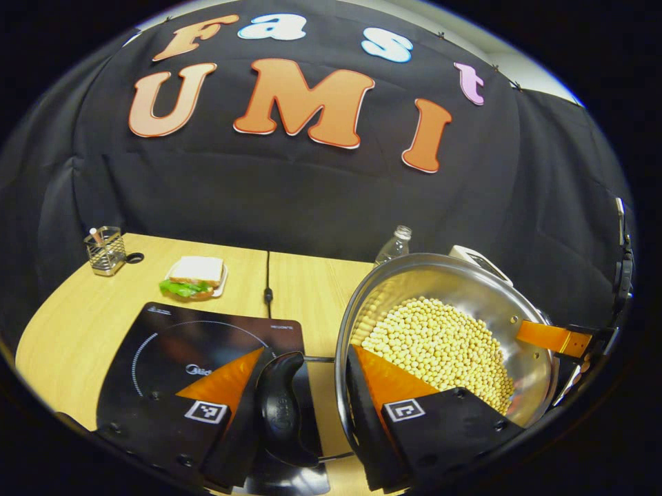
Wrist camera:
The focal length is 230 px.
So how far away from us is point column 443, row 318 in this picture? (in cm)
20.8 cm

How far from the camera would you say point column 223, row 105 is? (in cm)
46.6 cm

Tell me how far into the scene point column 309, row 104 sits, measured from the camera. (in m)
0.516 m

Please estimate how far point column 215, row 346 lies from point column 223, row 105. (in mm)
696 mm

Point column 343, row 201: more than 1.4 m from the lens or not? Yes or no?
No

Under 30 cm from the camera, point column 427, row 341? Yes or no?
Yes

